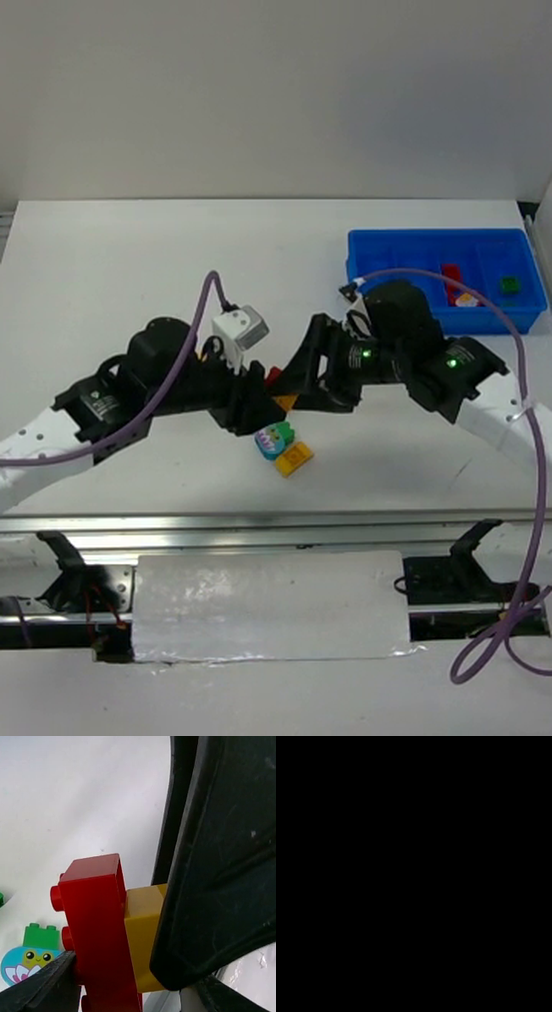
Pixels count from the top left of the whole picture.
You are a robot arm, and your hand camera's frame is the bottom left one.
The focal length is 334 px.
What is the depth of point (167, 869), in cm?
14.9
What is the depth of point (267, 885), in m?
0.088
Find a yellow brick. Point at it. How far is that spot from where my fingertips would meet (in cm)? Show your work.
Where the fingertips would meet: pixel (130, 960), depth ≈ 14.9 cm
Yellow brick: pixel (142, 938), depth ≈ 11.7 cm
Ahead = object depth - fingertip depth = 11.7 - 14.9 = -3.2 cm
Right of the fingertips ≈ 0.6 cm
Down from the fingertips ≈ -1.2 cm
Distance = √(ahead² + right² + down²) = √((-3.2)² + 0.6² + (-1.2)²) = 3.5 cm
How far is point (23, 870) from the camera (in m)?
0.349
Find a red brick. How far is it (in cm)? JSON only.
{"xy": [100, 941], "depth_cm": 11.8}
